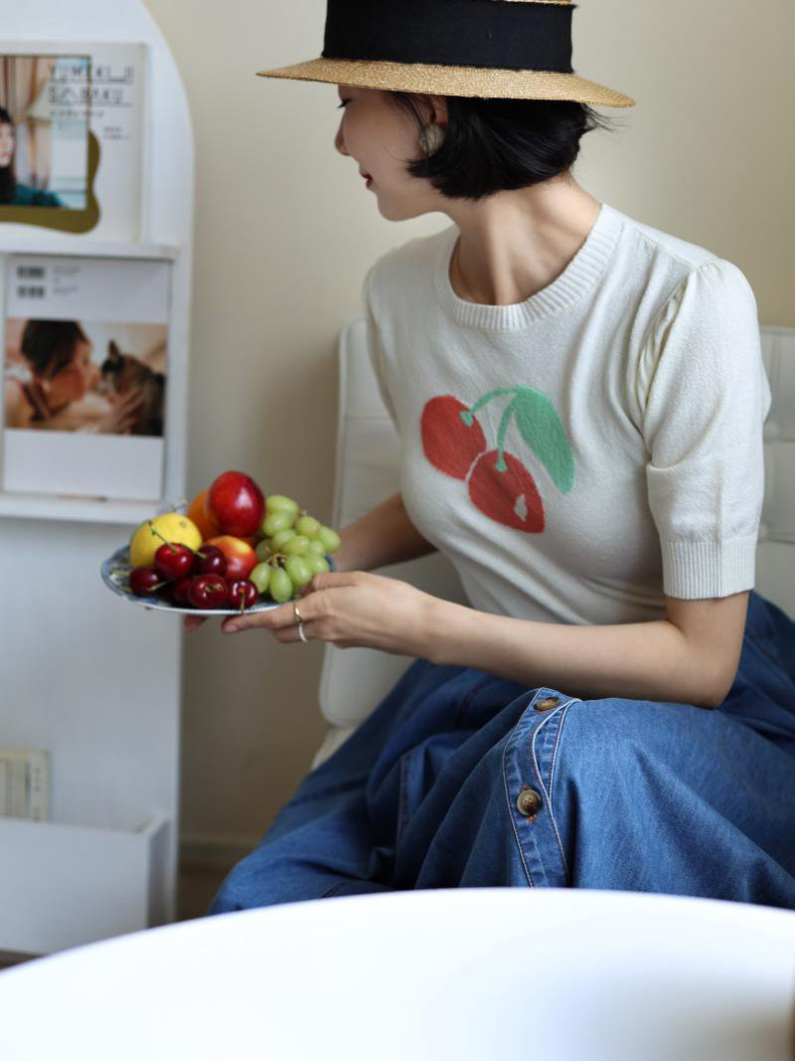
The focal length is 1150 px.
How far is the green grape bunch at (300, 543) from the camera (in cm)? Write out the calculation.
Edge pixels: (290, 498), (268, 600)
Physical size ≈ 12.1 cm
Size in the image = √((290 − 268)² + (600 − 498)²) = 104 px
Depth = focal length × physical size / size in the image = 1150 × 12.1 / 104 = 133.8 cm
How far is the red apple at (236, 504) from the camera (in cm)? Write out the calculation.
Edge pixels: (236, 471), (236, 537)
Physical size ≈ 8.1 cm
Size in the image = 537 − 471 = 66 px
Depth = focal length × physical size / size in the image = 1150 × 8.1 / 66 = 141.1 cm
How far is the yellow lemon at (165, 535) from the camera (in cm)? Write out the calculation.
Edge pixels: (129, 555), (201, 535)
Physical size ≈ 8.7 cm
Size in the image = √((201 − 129)² + (555 − 535)²) = 75 px
Depth = focal length × physical size / size in the image = 1150 × 8.7 / 75 = 133.4 cm
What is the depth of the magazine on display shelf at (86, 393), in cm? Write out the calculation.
Edge pixels: (83, 254), (83, 498)
Physical size ≈ 37.8 cm
Size in the image = 498 − 254 = 244 px
Depth = focal length × physical size / size in the image = 1150 × 37.8 / 244 = 178.2 cm
